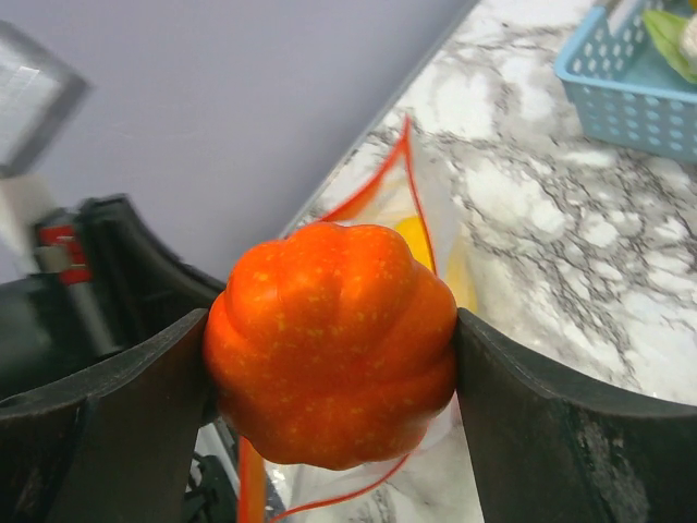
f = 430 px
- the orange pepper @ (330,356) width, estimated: 72 mm.
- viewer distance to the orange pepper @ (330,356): 110 mm.
